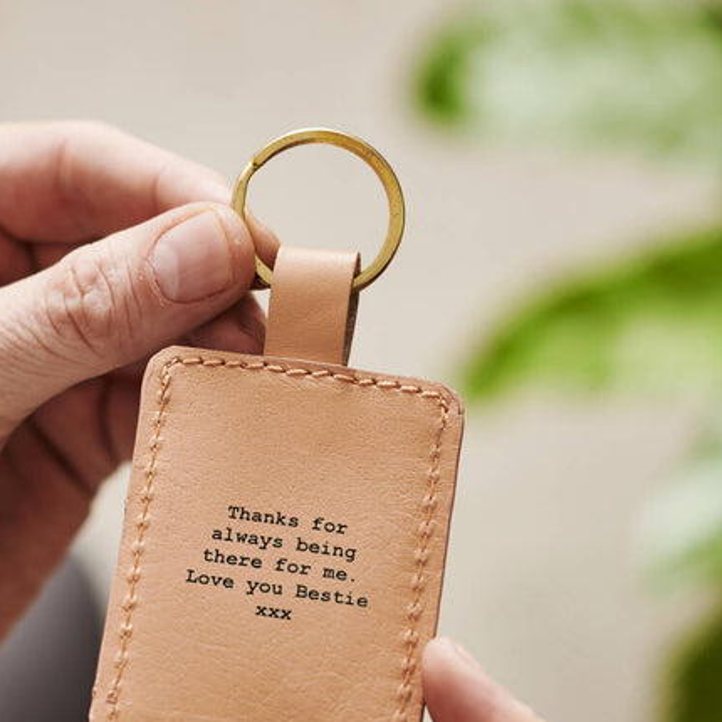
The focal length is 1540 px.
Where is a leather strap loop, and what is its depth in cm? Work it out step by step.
Position in the image: (313, 304)
Edges: (306, 360), (319, 249)
Span in the image = sqrt((319 - 306)**2 + (360 - 249)**2) = 112 px
Actual span ~ 1.9 cm
Distance = focal length * actual span / span in the image = 1540 * 1.9 / 112 = 26.1 cm
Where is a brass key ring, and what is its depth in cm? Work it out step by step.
Position in the image: (355, 150)
Edges: (259, 151), (402, 230)
Span in the image = sqrt((402 - 259)**2 + (230 - 151)**2) = 163 px
Actual span ~ 2.8 cm
Distance = focal length * actual span / span in the image = 1540 * 2.8 / 163 = 26.5 cm
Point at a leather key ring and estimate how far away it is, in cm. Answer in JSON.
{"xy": [281, 538], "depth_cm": 26.0}
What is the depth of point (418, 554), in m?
0.260
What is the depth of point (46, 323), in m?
0.279
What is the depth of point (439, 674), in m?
0.256
